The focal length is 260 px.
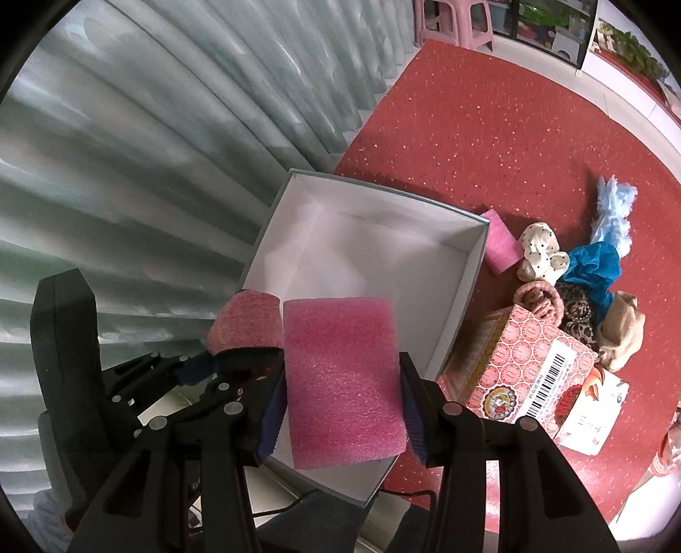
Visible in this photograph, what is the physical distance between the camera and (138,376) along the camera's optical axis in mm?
136

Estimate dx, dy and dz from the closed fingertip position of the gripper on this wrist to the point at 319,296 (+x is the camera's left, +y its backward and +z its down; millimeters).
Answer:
(30, -195, -28)

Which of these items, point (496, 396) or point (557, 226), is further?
point (557, 226)

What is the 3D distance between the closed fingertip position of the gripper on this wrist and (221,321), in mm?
92

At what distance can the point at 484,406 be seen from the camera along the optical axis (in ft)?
0.42

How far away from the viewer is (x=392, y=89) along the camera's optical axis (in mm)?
345

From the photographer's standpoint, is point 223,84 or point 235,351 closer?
point 235,351

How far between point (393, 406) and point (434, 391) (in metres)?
0.02

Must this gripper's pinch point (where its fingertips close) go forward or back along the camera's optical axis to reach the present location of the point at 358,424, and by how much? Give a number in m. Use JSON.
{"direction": "back", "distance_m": 0.037}

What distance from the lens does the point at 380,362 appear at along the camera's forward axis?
99 mm

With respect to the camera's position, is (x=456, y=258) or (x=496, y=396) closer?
(x=496, y=396)

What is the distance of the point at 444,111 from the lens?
315 mm

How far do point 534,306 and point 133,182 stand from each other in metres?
0.68

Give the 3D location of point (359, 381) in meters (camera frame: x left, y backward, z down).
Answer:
(-0.006, -0.096, 0.035)

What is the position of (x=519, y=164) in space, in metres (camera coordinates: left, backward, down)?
(-0.244, -0.273, -0.173)

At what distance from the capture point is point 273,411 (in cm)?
8.2

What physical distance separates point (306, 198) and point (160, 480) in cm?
30.2

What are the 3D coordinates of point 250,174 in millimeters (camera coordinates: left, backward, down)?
(259, -661, -327)

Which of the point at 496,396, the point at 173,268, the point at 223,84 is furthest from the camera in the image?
the point at 173,268

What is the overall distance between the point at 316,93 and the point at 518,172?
27.70 inches

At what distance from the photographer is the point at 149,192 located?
0.43m

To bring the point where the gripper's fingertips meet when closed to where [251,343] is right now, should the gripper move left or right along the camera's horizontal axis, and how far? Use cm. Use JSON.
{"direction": "left", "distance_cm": 6.0}

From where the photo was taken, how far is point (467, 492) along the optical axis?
41 mm

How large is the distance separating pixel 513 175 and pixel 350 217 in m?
0.23

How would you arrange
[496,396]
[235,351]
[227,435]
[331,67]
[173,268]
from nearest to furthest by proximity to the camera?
1. [227,435]
2. [496,396]
3. [235,351]
4. [173,268]
5. [331,67]

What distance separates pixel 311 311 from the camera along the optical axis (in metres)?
0.10

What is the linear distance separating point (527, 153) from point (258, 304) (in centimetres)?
39.4
